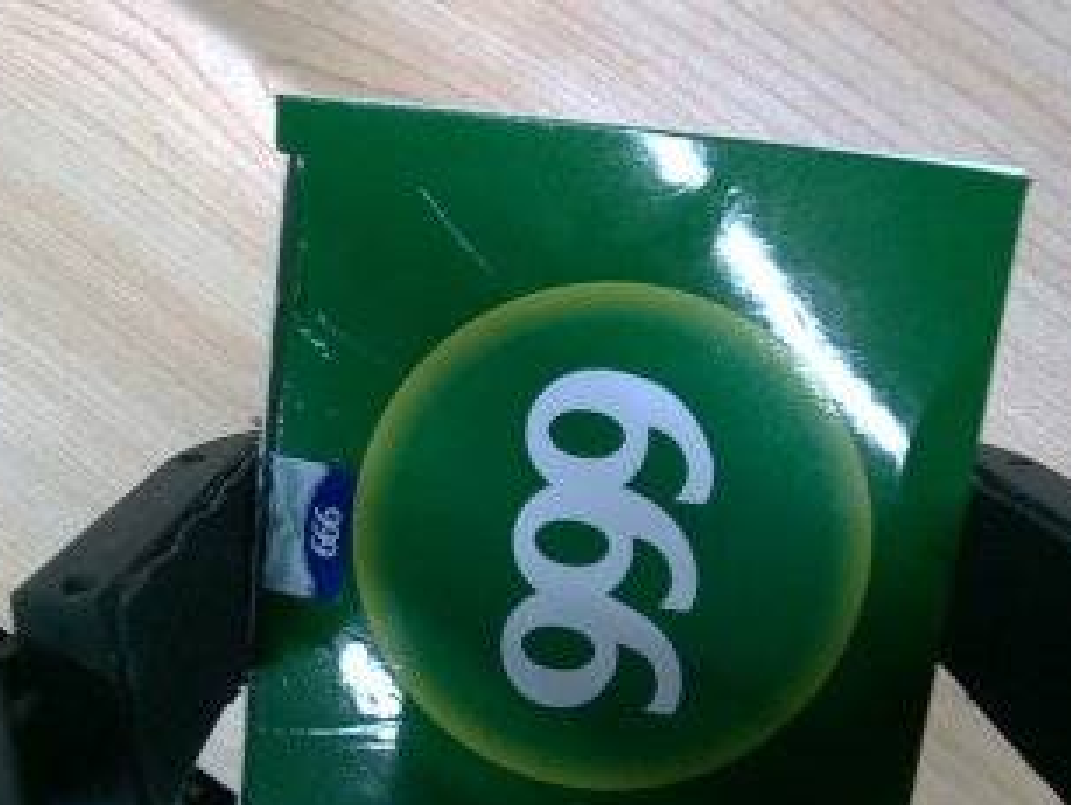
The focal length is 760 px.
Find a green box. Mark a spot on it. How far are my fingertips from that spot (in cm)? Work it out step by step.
Where the fingertips would meet: pixel (580, 464), depth: about 11.2 cm
Green box: pixel (638, 337), depth: about 6.8 cm
Ahead = object depth - fingertip depth = 6.8 - 11.2 = -4.4 cm
Right of the fingertips: about 0.2 cm
Down from the fingertips: about -1.4 cm
Total distance = sqrt(ahead^2 + right^2 + down^2) = sqrt((-4.4)^2 + 0.2^2 + (-1.4)^2) = 4.6 cm
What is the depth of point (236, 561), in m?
0.079
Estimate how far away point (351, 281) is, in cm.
6.9
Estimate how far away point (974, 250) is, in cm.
6.7
